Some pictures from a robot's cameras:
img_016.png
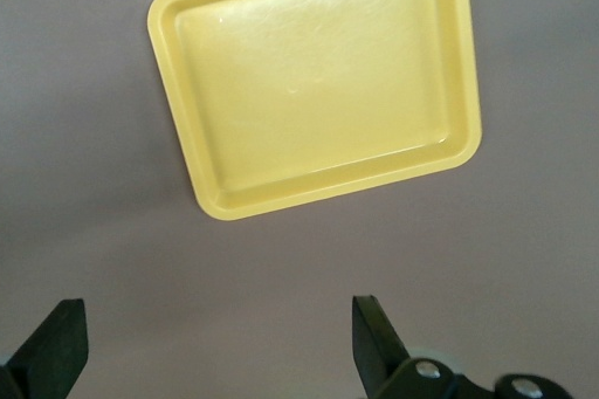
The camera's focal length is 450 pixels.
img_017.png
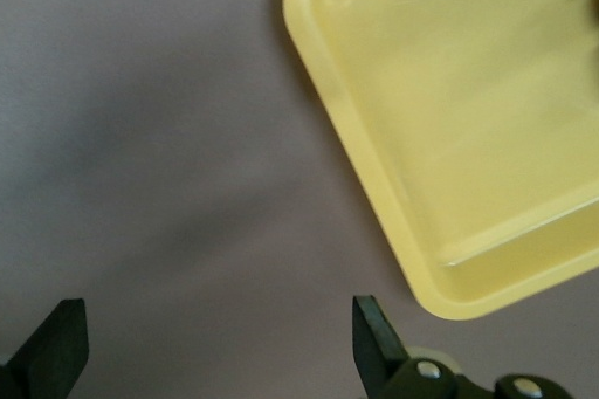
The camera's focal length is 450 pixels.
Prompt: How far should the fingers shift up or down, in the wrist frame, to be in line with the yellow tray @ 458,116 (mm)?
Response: Up: 61 millimetres

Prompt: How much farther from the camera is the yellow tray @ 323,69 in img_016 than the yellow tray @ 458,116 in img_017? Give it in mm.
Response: 229 millimetres

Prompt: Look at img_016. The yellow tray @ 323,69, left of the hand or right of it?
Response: Right

